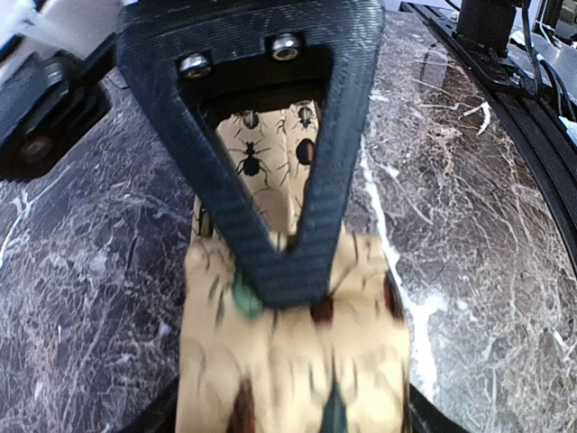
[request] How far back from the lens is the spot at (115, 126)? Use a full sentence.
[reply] From the viewpoint of this photo, the spot at (115, 126) is 20.3 centimetres away.
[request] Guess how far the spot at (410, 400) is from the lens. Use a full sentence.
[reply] From where the picture was taken, the spot at (410, 400) is about 6.3 centimetres away.
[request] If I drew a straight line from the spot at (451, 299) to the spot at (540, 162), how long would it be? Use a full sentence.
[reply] The spot at (451, 299) and the spot at (540, 162) sit about 13.9 centimetres from each other.
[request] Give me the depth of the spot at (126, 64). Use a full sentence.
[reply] The spot at (126, 64) lies at roughly 6.1 centimetres from the camera.
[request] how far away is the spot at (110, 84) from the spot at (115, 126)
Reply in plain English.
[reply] Straight-line distance, the spot at (115, 126) to the spot at (110, 84): 9.2 centimetres.
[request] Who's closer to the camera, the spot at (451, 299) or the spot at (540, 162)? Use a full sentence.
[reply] Between the spot at (451, 299) and the spot at (540, 162), the one closer to the camera is the spot at (451, 299).
